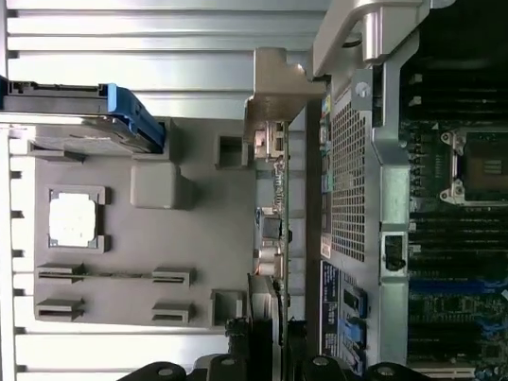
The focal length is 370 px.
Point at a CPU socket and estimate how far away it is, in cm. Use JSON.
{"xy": [494, 159], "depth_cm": 35.4}
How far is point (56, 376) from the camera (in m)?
0.382
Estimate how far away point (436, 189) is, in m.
0.355
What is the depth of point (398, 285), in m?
0.209
